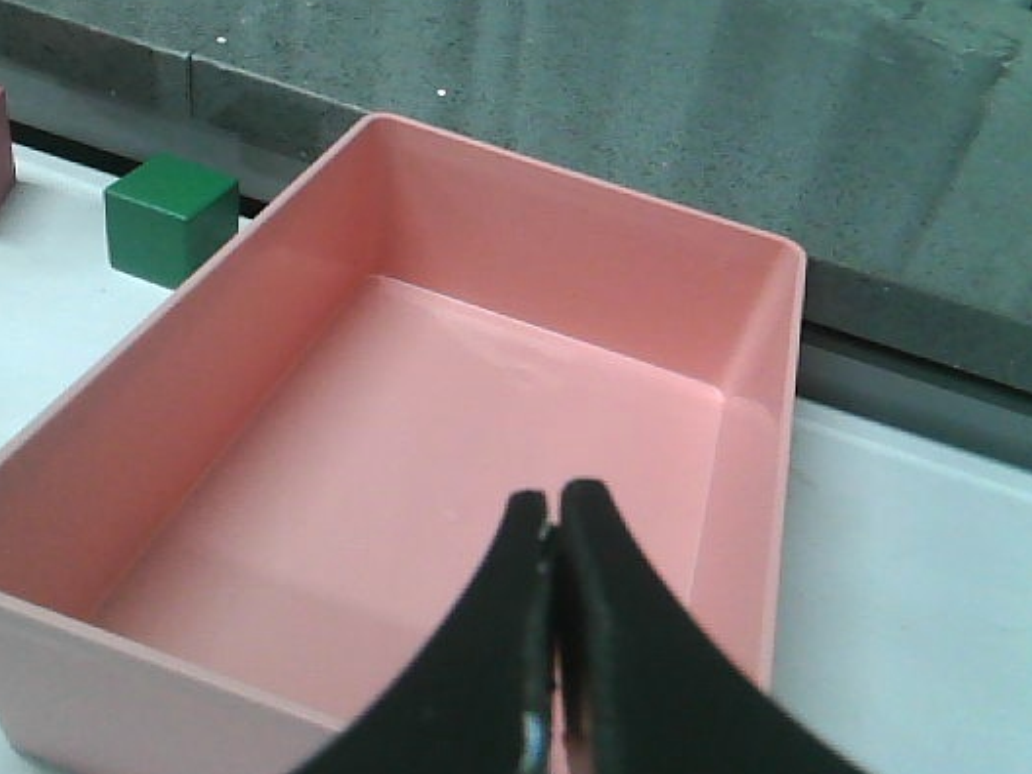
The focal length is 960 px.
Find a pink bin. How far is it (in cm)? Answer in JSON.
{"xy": [421, 438], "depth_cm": 46.3}
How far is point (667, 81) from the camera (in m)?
0.65
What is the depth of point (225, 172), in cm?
52.6
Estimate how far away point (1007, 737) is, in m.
0.40
